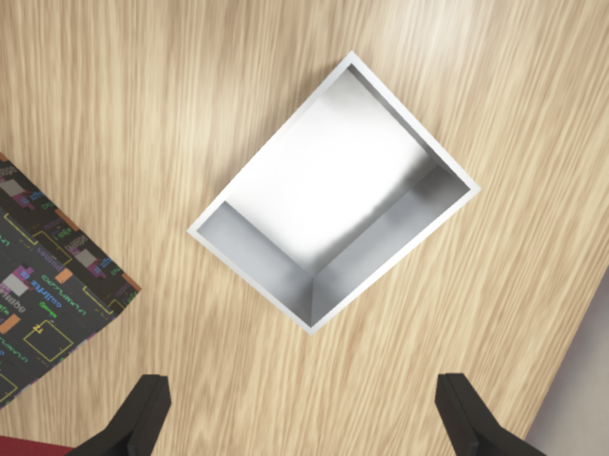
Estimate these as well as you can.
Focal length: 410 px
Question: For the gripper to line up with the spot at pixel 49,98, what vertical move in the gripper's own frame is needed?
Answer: up: 6.4 cm

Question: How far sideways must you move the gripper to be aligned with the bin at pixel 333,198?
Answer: right: 2.2 cm

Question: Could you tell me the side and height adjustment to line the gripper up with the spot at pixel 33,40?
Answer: left: 17.5 cm; up: 10.0 cm

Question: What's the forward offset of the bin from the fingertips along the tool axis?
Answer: 19.3 cm

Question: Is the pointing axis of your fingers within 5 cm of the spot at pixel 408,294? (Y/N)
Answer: N

